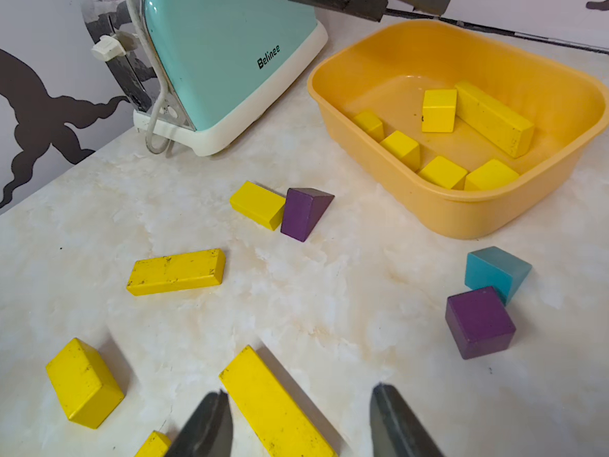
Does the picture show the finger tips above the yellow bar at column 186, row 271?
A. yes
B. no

B

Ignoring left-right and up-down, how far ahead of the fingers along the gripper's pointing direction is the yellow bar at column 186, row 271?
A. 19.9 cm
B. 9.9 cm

A

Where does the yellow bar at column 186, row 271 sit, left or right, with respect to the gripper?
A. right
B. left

B

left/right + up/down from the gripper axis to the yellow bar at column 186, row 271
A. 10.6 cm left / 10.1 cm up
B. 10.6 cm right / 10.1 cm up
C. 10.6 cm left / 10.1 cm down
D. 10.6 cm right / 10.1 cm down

C

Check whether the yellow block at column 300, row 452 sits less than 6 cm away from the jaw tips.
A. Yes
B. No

B

